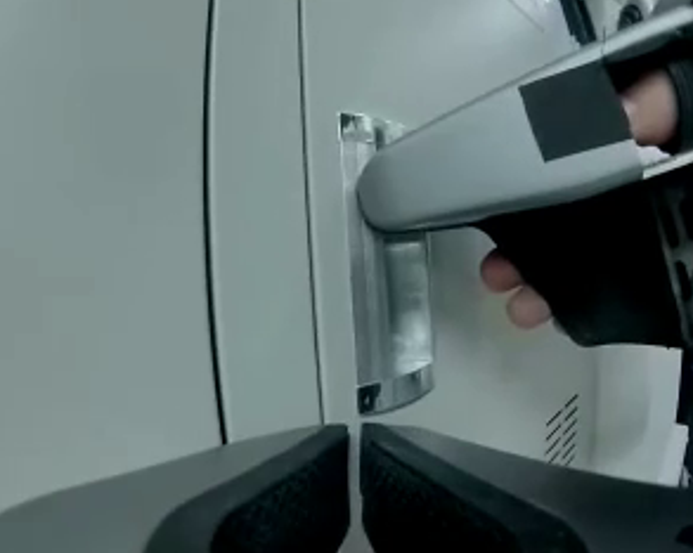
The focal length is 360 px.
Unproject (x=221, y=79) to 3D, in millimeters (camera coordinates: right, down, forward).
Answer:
(-38, -58, 94)

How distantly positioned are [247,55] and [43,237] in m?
0.078

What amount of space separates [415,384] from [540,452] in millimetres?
155

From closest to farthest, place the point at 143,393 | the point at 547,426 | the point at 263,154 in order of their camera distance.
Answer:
the point at 143,393, the point at 263,154, the point at 547,426

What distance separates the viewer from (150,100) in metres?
0.083

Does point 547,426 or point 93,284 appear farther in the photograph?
point 547,426

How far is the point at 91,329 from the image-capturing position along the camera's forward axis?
7.5cm

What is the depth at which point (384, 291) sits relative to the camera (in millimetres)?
131

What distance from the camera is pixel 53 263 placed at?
7.0 centimetres

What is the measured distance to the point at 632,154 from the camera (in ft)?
0.196

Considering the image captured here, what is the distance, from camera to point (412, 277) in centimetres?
14.1

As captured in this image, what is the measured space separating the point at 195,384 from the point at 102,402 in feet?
0.078

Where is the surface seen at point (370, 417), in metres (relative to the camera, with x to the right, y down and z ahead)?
(0.008, 0.051, 0.125)

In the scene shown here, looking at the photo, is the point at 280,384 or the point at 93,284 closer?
the point at 93,284

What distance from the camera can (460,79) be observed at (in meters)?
0.169

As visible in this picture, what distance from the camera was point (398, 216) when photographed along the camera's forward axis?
97 mm

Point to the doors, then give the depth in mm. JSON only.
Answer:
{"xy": [72, 126], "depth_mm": 71}

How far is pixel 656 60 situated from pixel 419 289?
0.358ft
